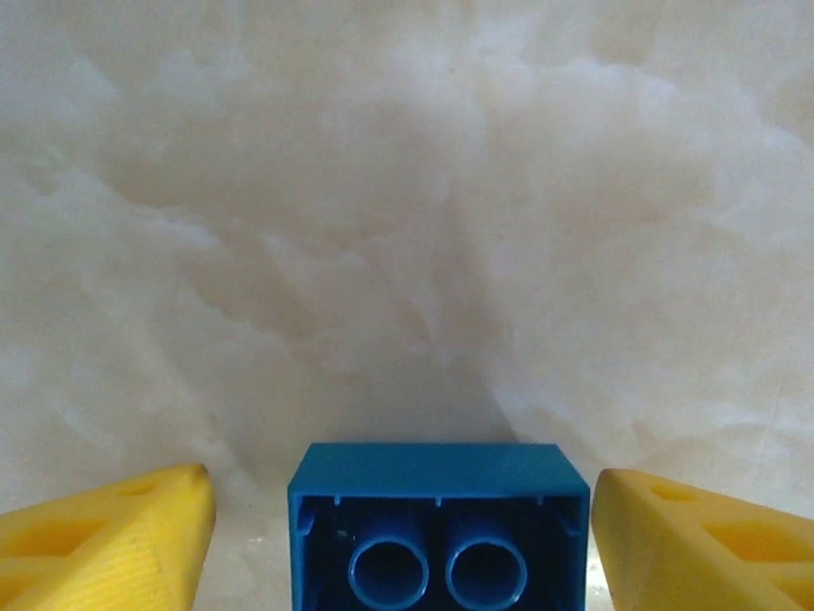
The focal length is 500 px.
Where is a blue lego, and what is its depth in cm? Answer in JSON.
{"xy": [435, 511], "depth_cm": 8.4}
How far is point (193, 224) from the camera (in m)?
0.098
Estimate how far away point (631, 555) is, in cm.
7.7
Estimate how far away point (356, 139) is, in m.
0.096
